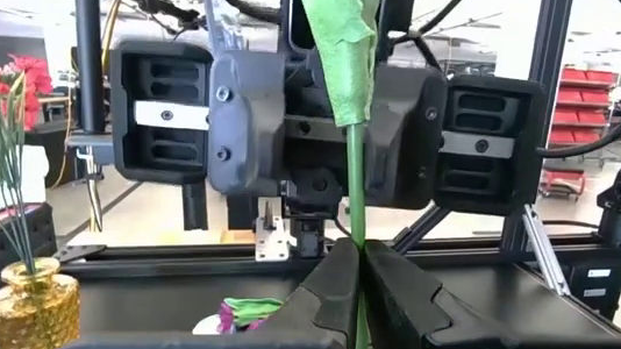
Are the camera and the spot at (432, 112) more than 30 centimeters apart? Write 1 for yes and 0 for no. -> 0
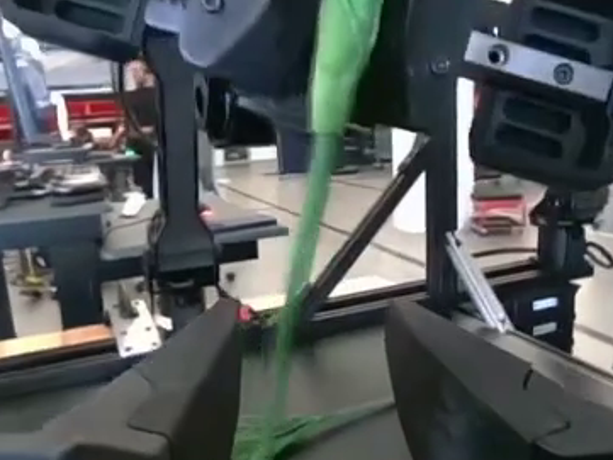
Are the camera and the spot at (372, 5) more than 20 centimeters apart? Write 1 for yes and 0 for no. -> 0
